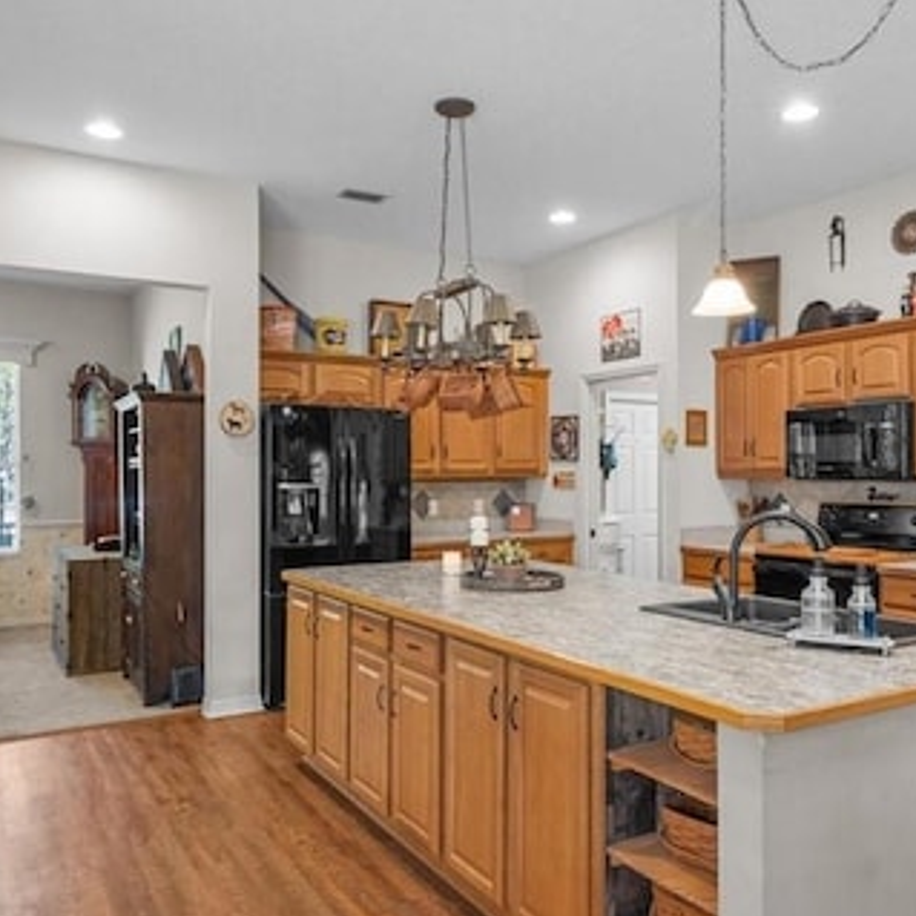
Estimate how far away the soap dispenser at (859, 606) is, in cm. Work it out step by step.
Opposite edges: (861, 566), (861, 638)
Actual size ≈ 18.5 cm
Apparent size = 638 - 566 = 72 px
Focal length ≈ 880 px
Distance = focal length * actual size / apparent size = 880 * 18.5 / 72 = 226.1 cm
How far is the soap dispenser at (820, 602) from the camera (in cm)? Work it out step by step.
Opposite edges: (821, 558), (816, 636)
Actual size ≈ 20.4 cm
Apparent size = sqrt((821 - 816)^2 + (636 - 558)^2) = 78 px
Distance = focal length * actual size / apparent size = 880 * 20.4 / 78 = 230.2 cm
